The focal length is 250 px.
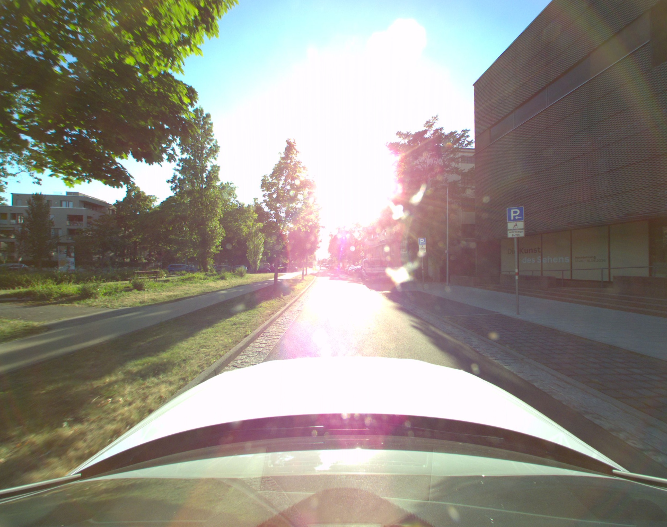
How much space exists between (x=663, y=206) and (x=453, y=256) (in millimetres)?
13859

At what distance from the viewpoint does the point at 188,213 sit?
98.9 feet

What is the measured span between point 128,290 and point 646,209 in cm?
2103

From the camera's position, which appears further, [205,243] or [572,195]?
[205,243]

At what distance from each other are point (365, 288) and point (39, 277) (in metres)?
18.4

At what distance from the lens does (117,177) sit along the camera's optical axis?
389cm

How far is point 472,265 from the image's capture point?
23081mm

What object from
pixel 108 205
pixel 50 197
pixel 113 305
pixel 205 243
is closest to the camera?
pixel 113 305

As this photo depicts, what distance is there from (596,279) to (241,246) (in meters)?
55.6

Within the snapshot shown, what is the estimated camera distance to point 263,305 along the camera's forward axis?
8809 mm

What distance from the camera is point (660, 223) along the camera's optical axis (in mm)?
10726

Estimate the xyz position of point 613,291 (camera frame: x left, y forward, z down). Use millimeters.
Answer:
(-9895, 8975, 1044)

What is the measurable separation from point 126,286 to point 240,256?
44.9 meters

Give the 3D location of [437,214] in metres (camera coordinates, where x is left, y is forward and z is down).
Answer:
(-7.33, 18.37, -3.44)

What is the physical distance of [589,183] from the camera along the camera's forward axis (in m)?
11.5

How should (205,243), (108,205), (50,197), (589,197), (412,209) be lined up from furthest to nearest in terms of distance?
(108,205)
(50,197)
(205,243)
(412,209)
(589,197)

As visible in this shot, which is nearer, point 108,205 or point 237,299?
point 237,299

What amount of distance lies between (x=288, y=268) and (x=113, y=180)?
5023 cm

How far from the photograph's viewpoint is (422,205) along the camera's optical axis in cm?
1954

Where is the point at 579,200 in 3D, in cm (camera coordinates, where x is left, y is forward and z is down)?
(-1154, 1192, -290)

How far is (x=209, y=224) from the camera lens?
3007cm

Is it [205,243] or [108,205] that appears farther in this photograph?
[108,205]

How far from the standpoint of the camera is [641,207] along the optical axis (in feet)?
31.9
